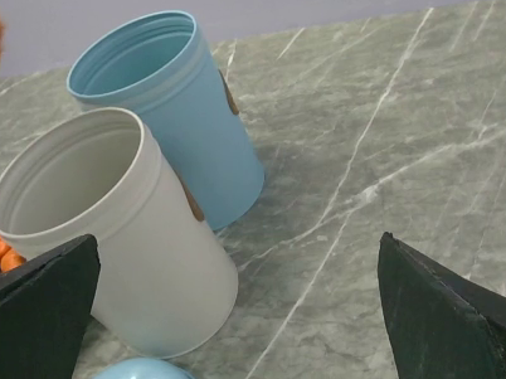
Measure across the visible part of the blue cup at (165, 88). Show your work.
Physical size ≈ 17.9 cm
Opposite edges: (107, 34), (263, 179)
Size in the image = √((263 - 107)² + (179 - 34)²) = 213 px
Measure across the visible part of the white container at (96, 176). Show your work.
Physical size ≈ 18.2 cm
Opposite edges: (34, 142), (219, 327)
Size in the image = √((219 - 34)² + (327 - 142)²) = 262 px
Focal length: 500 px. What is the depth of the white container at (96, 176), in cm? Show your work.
Distance from the camera = focal length · physical size / size in the image = 500 · 18.2 / 262 = 34.7 cm
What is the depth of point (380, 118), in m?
0.46
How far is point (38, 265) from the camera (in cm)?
11.6
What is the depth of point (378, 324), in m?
0.33
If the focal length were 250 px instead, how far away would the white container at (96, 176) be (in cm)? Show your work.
Distance from the camera = focal length · physical size / size in the image = 250 · 18.2 / 262 = 17.4 cm
